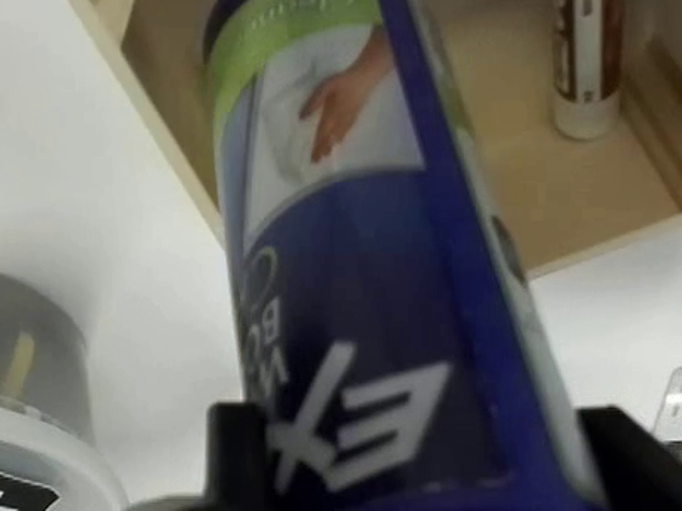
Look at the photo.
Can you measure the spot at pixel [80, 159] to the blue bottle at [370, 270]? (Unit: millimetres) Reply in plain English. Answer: Straight-line distance, the spot at pixel [80, 159] to the blue bottle at [370, 270]: 187 mm.
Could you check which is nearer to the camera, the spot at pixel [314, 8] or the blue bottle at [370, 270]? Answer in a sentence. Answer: For the spot at pixel [314, 8] versus the blue bottle at [370, 270], closer to the camera is the blue bottle at [370, 270].
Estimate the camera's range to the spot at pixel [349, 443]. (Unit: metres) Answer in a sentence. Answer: The range from the camera to the spot at pixel [349, 443] is 0.144 m.
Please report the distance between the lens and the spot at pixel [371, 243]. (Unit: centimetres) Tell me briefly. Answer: The depth of the spot at pixel [371, 243] is 16.6 cm.
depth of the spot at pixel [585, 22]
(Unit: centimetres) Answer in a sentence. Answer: The spot at pixel [585, 22] is at a depth of 27.9 cm.
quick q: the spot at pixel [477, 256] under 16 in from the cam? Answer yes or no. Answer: yes
